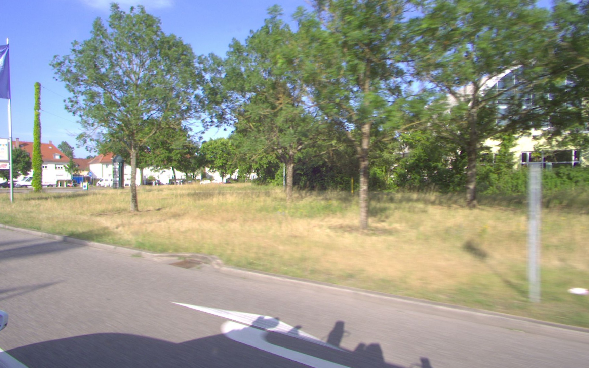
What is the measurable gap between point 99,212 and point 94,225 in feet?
20.1

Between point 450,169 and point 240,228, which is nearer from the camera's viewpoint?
point 240,228

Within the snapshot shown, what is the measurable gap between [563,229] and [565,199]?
7948 millimetres

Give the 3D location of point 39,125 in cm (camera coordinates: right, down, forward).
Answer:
(-2829, -625, 3715)

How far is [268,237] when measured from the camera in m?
8.45

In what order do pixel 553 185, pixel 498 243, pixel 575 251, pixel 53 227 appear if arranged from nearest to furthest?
pixel 575 251 < pixel 498 243 < pixel 53 227 < pixel 553 185

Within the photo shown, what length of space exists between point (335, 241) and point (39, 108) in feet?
139

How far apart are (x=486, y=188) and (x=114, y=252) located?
25778 millimetres

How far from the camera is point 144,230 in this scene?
10.1 meters

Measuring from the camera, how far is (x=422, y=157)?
89.7 ft

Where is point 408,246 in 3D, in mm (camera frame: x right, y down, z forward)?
(2592, 1371, 7465)

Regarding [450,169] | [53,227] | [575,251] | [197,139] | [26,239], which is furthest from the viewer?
[450,169]

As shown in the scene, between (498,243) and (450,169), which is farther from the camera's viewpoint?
(450,169)

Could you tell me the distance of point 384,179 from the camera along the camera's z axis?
1198 inches

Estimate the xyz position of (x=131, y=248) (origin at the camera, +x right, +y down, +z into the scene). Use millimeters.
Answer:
(-3669, 1398, 7522)

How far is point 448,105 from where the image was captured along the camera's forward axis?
851cm

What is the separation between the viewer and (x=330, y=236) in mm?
9158

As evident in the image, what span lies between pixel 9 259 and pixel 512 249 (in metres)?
10.5

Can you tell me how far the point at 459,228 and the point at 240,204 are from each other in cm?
1037

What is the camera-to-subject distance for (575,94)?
41.8 feet

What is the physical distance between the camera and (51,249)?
781cm

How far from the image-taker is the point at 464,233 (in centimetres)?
847

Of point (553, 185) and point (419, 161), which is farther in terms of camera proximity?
point (419, 161)
